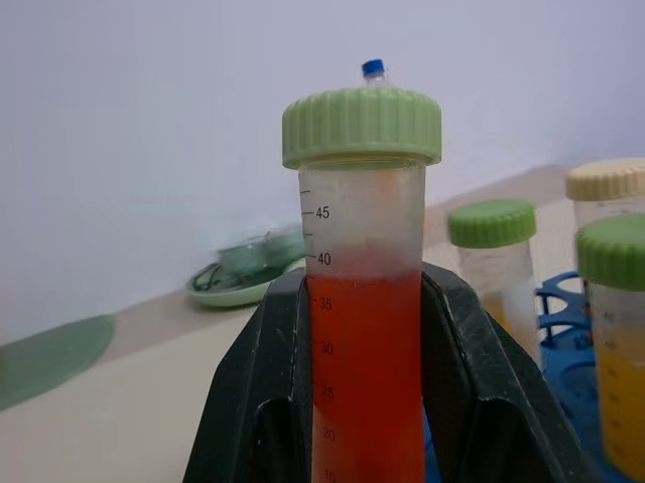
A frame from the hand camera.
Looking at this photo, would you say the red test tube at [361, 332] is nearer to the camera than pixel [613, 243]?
Yep.

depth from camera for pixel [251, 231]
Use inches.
About 25.2 in from the camera.

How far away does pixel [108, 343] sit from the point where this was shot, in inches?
The camera is 18.6 in from pixel [108, 343].

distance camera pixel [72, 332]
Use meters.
About 0.537 m from the camera.

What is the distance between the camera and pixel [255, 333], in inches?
Approximately 2.7 in.

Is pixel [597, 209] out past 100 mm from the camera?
Yep.

